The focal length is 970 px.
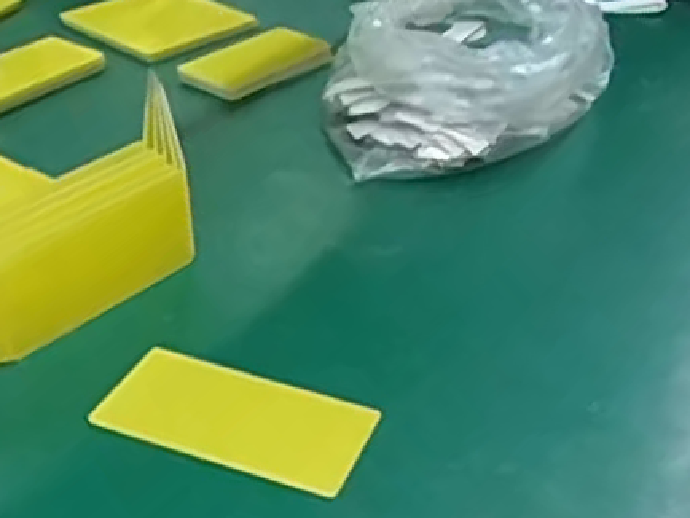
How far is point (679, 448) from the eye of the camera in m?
0.512

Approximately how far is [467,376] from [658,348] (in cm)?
11.8

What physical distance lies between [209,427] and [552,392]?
19.2cm

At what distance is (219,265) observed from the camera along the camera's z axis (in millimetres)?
655

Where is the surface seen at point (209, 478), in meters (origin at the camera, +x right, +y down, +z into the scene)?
(-0.067, 0.109, 0.485)

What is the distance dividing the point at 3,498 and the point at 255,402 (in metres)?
0.131

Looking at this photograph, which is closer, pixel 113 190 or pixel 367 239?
pixel 113 190

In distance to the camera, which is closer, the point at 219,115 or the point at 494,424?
the point at 494,424

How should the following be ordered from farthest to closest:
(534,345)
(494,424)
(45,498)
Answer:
(534,345) → (494,424) → (45,498)

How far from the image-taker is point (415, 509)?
1.557ft

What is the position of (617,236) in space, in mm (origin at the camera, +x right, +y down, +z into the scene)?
(199, -16, 693)

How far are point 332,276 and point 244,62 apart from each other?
30.7cm

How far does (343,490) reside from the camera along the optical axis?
0.479 metres

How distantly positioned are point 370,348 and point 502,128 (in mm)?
274

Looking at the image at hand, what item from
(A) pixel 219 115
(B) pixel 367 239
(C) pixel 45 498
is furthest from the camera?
(A) pixel 219 115

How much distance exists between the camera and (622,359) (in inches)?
21.81

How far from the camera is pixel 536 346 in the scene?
57.7 centimetres

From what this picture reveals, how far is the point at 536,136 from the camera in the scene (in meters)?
0.806

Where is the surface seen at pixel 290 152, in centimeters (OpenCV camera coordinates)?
(-4.4, -8.8, 80.4)

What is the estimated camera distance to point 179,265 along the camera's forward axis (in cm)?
62.1

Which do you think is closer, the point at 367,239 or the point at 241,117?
the point at 367,239

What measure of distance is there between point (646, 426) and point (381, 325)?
169 millimetres

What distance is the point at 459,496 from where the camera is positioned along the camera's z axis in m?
0.484
